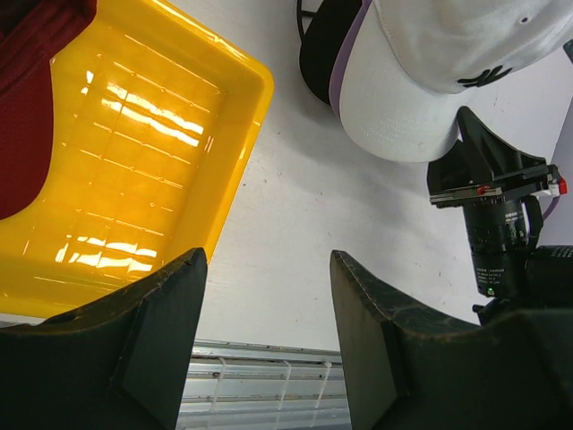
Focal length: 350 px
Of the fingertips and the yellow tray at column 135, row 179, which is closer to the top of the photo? The yellow tray at column 135, row 179
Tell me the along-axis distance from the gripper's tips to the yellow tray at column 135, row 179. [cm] Around 14.9 cm
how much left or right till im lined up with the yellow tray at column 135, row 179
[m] Left: 0.128 m
